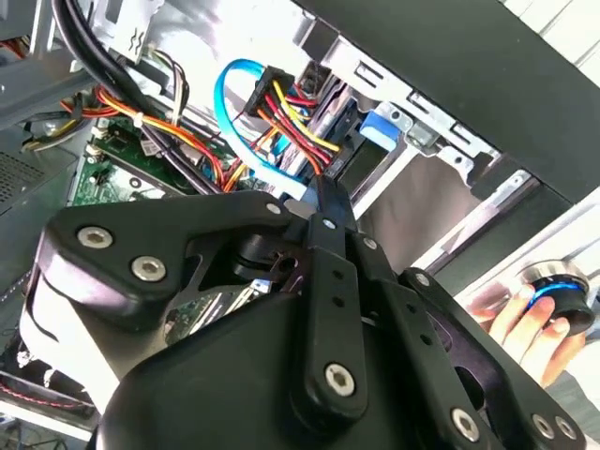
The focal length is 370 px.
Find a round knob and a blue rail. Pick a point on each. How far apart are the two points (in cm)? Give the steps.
Round knob: at (553, 291), depth ≈ 36.7 cm
Blue rail: at (380, 127), depth ≈ 15.9 cm
Offset in the image plane ≈ 24.5 cm
Depth offset = 36.7 − 15.9 = 20.8 cm
Straight-line distance = √(offset in the image plane² + depth offset²) = √(24.5² + 20.8²) = 32.1 cm
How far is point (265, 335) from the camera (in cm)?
7.6
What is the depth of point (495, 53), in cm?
12.6
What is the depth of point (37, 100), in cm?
22.4
